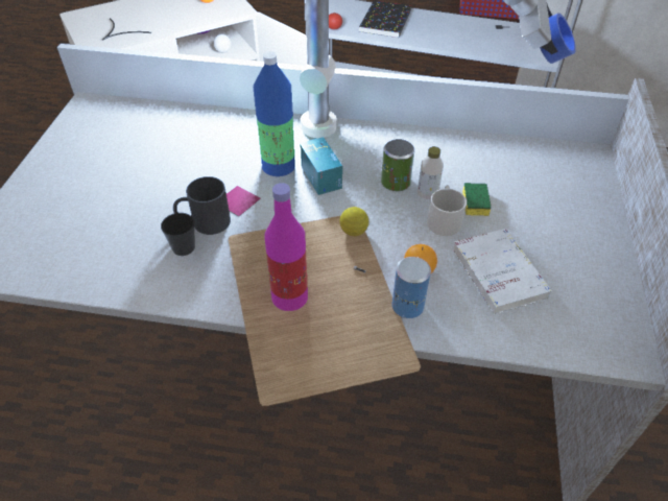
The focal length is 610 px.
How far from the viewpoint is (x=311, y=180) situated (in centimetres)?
149.9

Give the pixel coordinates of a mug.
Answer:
(445, 219)

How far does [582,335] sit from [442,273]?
0.306 meters

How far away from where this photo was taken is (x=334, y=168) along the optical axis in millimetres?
1441

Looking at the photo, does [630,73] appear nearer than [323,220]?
No

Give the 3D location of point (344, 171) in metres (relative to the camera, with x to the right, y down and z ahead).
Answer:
(0.028, -0.200, 1.543)

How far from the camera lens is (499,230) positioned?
1.371 meters

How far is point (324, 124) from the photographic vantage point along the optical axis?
1.617 meters

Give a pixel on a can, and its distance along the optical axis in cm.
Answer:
[397,165], 142.7 cm

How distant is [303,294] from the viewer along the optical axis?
1229mm

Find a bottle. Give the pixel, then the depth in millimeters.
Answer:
[286, 254], 1117 millimeters

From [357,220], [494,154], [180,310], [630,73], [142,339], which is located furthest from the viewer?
[630,73]

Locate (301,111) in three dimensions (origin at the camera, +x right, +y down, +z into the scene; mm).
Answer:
(-92, -389, 1701)

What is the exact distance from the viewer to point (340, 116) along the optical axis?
1.693 metres

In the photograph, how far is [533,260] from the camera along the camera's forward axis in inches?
52.93

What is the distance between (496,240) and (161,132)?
93.0 centimetres

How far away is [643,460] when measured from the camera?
1730mm

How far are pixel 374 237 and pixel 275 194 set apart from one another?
0.401m

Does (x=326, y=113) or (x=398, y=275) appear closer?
(x=398, y=275)

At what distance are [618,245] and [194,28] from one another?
1.382 meters
